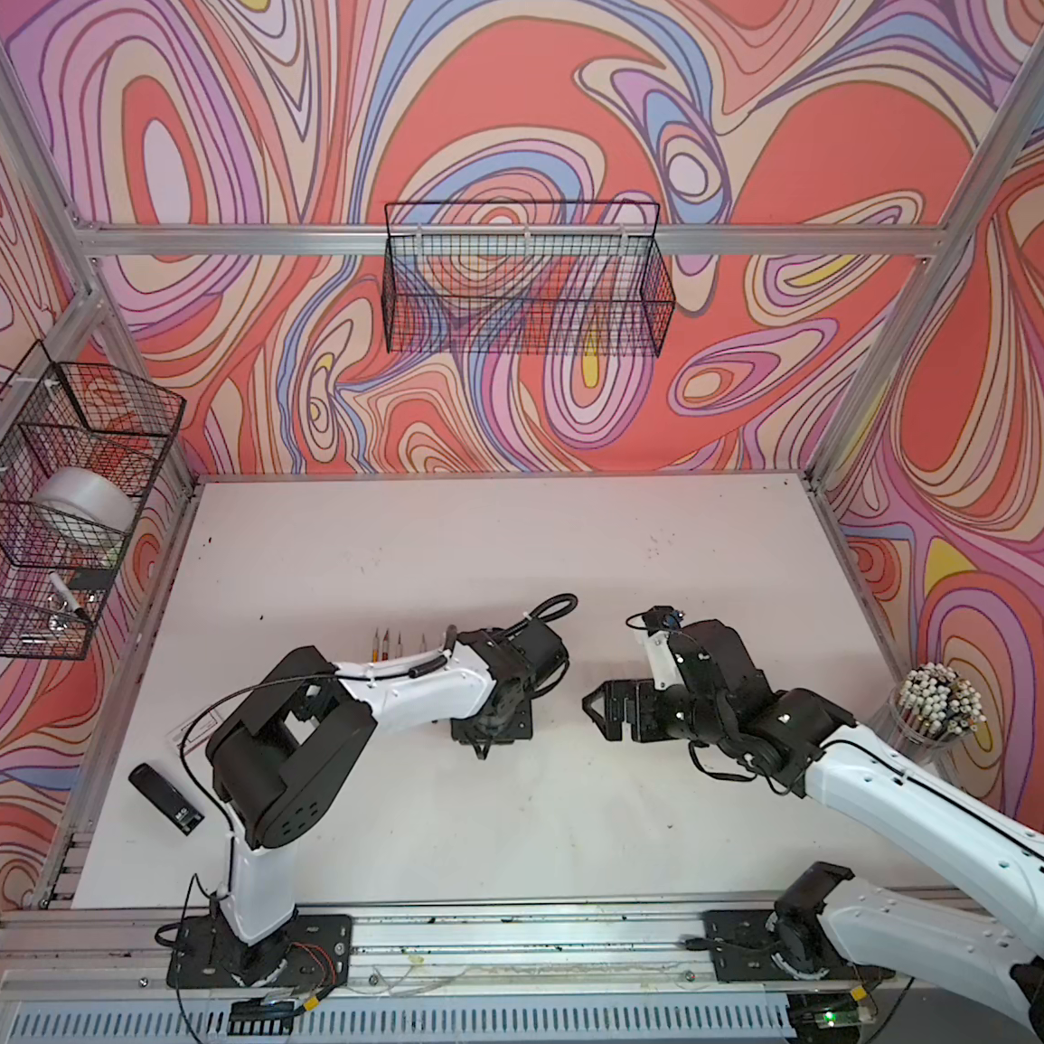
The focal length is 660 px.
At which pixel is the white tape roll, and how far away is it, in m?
(88, 506), 0.739 m
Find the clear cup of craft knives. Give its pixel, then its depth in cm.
(934, 704), 74.3 cm
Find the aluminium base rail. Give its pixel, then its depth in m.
(423, 982), 0.739 m
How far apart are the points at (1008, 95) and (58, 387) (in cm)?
121.3
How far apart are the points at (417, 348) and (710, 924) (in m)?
0.89
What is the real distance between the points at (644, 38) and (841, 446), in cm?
75.4
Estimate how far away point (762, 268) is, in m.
0.98
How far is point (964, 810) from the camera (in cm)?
48.0
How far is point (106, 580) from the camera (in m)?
0.76
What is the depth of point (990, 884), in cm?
45.0
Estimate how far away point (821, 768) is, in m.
0.54
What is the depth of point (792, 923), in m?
0.66
